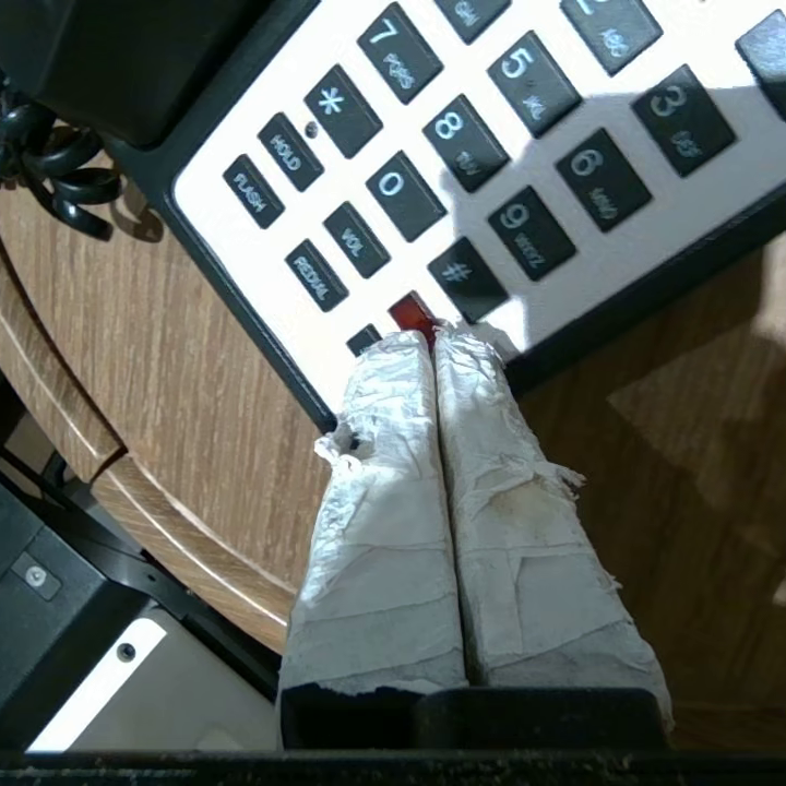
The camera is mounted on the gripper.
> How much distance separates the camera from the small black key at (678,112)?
11.2 cm
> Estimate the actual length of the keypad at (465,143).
1.5 cm
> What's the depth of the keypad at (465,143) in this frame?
12.7 cm
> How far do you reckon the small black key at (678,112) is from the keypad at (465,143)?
3.6 cm
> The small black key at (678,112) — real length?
1.5 cm
